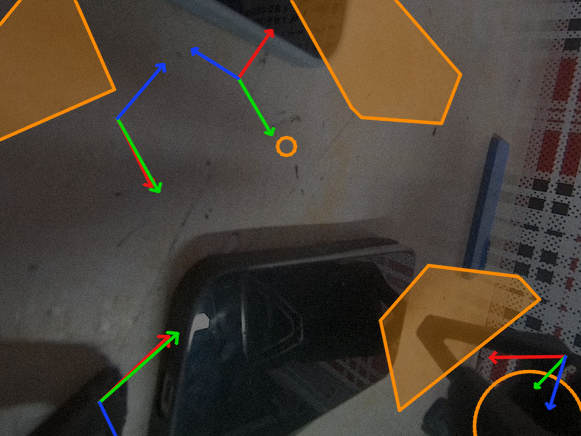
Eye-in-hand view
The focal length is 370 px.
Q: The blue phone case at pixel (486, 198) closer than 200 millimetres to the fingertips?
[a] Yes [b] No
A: b
